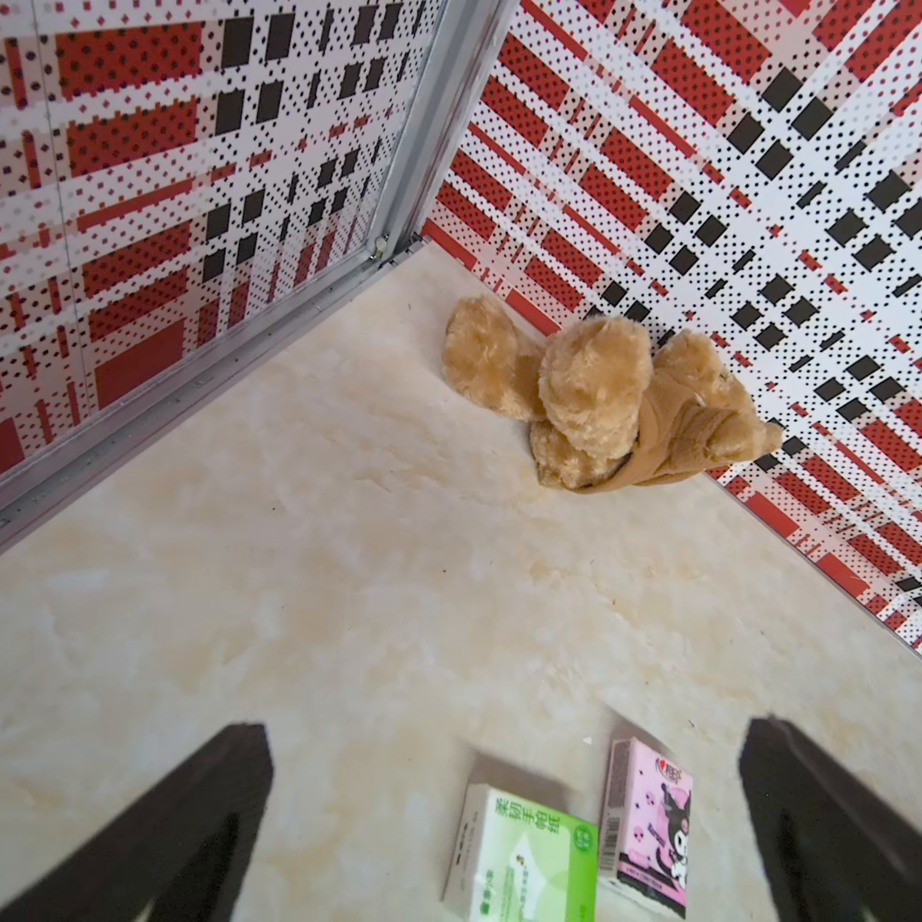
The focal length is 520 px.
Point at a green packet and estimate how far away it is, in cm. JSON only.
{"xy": [522, 859], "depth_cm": 26.4}
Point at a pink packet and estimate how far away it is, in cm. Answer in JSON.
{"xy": [649, 830], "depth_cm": 30.6}
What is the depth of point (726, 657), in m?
0.45
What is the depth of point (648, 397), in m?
0.39
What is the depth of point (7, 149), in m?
0.20
